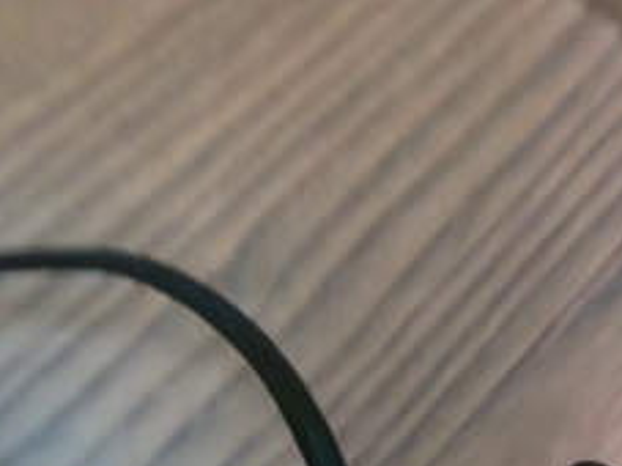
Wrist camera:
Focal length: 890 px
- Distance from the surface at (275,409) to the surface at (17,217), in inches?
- 2.8 inches
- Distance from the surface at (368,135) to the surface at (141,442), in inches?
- 3.5 inches
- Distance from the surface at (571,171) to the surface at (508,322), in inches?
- 1.6 inches
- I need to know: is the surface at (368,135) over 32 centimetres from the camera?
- no
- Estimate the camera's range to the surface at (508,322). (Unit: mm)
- 208 millimetres
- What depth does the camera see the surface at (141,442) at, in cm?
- 18.7 centimetres
